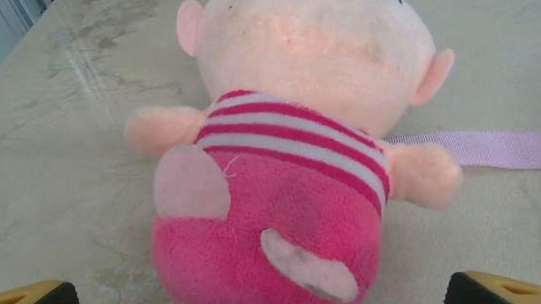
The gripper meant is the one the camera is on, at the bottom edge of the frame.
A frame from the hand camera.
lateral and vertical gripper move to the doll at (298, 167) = 1.3 cm right / 1.3 cm up
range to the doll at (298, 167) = 12.6 cm
